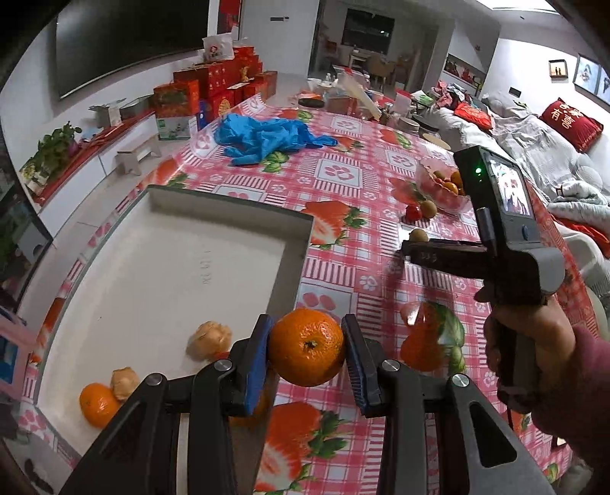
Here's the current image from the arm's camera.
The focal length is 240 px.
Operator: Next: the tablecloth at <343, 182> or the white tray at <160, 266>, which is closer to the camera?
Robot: The white tray
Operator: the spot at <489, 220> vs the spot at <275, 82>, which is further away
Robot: The spot at <275, 82>
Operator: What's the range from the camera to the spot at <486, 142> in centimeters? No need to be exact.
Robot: About 120 cm
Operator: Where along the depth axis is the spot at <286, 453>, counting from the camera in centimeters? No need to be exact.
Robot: About 13 cm
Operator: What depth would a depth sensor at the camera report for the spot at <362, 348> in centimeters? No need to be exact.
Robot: About 9 cm
